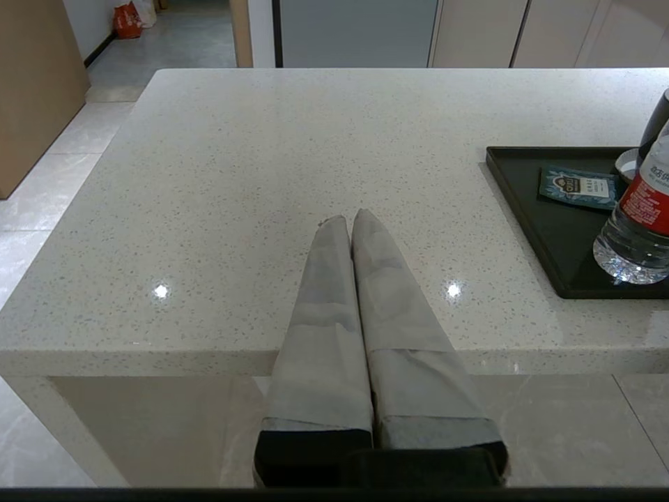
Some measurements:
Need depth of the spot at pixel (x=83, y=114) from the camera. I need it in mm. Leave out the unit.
2269
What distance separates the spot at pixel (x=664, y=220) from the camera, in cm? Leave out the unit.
37.8
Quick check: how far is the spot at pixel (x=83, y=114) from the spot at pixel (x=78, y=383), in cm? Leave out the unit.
228.9
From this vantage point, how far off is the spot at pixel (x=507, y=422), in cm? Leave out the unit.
118.2
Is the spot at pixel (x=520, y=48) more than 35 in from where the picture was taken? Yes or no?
yes
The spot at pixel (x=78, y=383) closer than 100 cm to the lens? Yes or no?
yes
